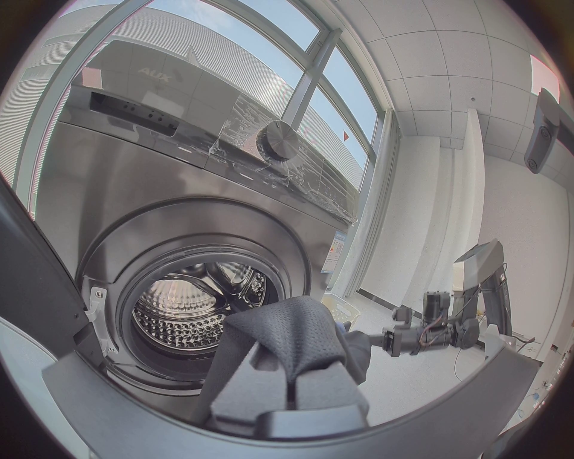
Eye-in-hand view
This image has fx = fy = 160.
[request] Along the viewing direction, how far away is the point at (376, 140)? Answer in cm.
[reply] 187.0 centimetres
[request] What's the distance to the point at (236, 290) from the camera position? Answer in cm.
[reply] 60.3 centimetres
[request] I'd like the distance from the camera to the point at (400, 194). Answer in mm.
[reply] 2047 millimetres
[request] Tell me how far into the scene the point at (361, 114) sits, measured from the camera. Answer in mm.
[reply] 1548 millimetres
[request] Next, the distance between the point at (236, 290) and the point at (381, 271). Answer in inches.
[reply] 87.9 inches
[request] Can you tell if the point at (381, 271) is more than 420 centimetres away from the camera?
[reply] no
